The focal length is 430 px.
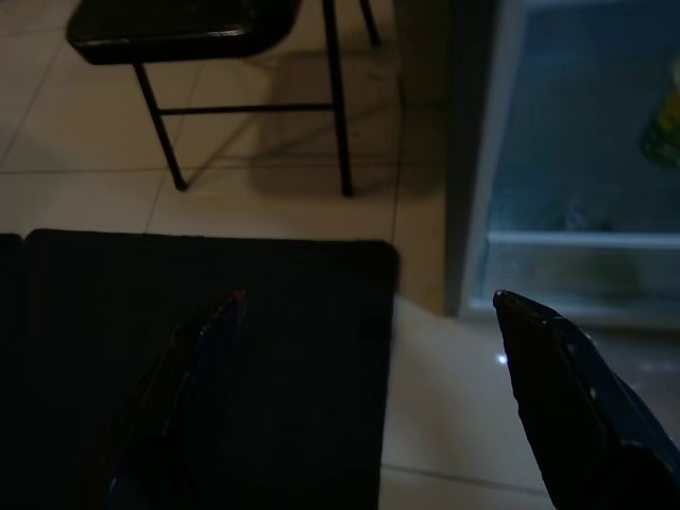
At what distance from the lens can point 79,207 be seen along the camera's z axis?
2.991 ft

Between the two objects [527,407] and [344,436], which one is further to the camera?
[344,436]

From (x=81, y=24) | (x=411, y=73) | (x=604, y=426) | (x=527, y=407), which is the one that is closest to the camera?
(x=604, y=426)

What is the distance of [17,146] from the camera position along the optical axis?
1.060 m

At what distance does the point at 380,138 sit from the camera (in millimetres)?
820

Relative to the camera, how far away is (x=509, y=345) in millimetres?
98

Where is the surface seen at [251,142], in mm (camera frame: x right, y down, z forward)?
(-183, -240, 884)

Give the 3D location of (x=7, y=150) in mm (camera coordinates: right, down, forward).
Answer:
(-836, -272, 1059)

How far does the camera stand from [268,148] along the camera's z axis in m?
0.868

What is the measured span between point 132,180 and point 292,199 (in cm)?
38.1

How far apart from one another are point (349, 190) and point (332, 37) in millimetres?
260

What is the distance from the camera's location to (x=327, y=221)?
2.566 feet

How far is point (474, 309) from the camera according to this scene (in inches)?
22.83

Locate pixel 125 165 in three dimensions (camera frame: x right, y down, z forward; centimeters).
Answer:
(-47.7, -20.7, 94.3)

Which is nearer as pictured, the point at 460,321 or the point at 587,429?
the point at 587,429

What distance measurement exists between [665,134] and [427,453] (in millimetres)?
451

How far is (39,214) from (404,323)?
837 mm

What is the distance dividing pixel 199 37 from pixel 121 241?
51.9 centimetres

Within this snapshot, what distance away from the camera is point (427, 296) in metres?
0.665

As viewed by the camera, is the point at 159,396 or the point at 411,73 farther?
the point at 411,73

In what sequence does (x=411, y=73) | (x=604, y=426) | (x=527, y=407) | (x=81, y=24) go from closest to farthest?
(x=604, y=426) → (x=527, y=407) → (x=81, y=24) → (x=411, y=73)

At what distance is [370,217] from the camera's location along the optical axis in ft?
2.508
